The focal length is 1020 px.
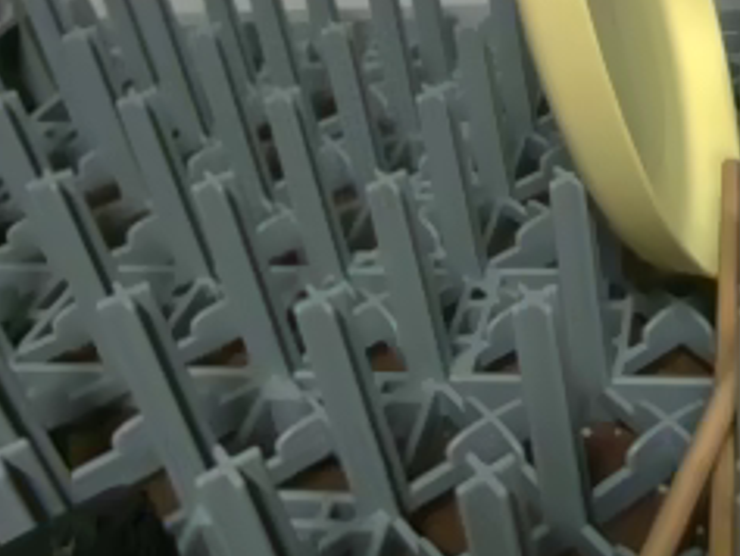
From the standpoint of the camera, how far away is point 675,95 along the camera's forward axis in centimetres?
34.7

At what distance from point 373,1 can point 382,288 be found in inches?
6.35

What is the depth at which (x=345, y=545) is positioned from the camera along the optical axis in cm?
29.8

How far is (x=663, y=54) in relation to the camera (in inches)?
13.74

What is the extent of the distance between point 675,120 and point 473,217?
0.08 meters

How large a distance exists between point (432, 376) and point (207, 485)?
0.13 meters

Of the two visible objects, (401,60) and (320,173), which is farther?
(401,60)

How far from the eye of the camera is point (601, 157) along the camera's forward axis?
0.827ft

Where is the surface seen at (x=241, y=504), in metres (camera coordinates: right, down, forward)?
(-0.024, 0.045, 0.222)

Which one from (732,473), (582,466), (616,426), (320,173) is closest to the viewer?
(732,473)

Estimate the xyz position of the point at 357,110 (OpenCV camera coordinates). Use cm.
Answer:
(-0.4, -7.2, 44.5)

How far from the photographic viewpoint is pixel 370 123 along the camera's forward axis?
44.9 centimetres

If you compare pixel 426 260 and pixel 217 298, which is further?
pixel 217 298

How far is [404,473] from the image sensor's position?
30.0 centimetres

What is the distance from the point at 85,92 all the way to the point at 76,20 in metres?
0.07

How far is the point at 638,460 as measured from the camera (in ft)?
0.95

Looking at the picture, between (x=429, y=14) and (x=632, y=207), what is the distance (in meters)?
0.27

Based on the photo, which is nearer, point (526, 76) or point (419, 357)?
point (419, 357)

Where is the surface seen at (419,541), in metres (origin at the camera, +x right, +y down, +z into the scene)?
(0.015, 0.071, 0.286)

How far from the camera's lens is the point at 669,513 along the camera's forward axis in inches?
9.48

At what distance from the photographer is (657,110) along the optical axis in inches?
13.01

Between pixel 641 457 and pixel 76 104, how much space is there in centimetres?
33.6

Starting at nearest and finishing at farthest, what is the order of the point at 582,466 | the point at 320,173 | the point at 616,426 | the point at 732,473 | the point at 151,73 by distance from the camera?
1. the point at 732,473
2. the point at 582,466
3. the point at 616,426
4. the point at 320,173
5. the point at 151,73
